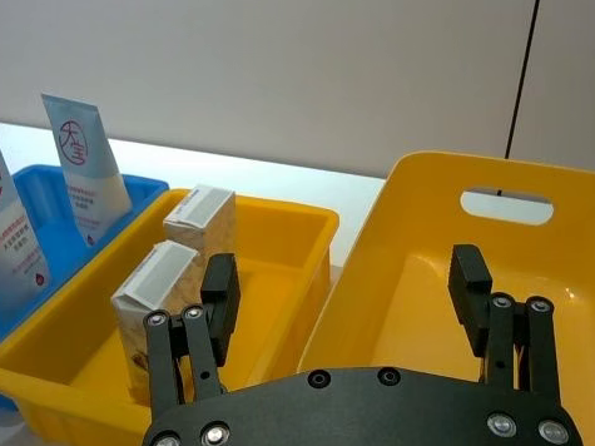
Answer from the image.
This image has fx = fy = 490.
<question>I'd like the distance from the camera to pixel <291, 107>. Don't use digits.</question>
<answer>sixty-three centimetres</answer>
<question>I'd like the distance from the camera to pixel <263, 139>. Don't use digits.</question>
<answer>sixty-seven centimetres</answer>
<question>I'd like the distance from the camera to pixel <69, 261>. Don't use digits.</question>
<answer>fifty-two centimetres</answer>
<question>I'd like the distance from the camera to pixel <103, 261>. Don't use digits.</question>
<answer>forty-one centimetres</answer>
<question>I'd like the distance from the camera to pixel <165, 171>. Don't use digits.</question>
<answer>sixty-eight centimetres</answer>
